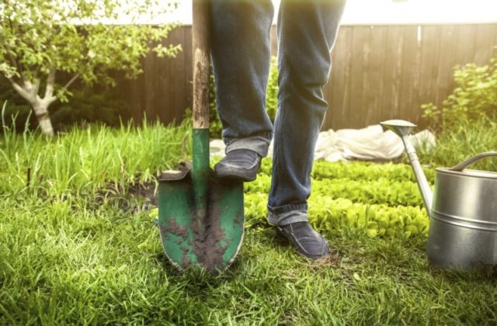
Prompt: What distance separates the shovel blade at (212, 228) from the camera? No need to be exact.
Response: 1.4 metres

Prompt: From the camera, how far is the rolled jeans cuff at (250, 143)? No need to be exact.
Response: 1.5 metres

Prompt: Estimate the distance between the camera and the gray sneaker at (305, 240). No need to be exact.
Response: 1.6 metres

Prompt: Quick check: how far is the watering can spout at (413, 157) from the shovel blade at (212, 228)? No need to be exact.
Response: 0.7 metres

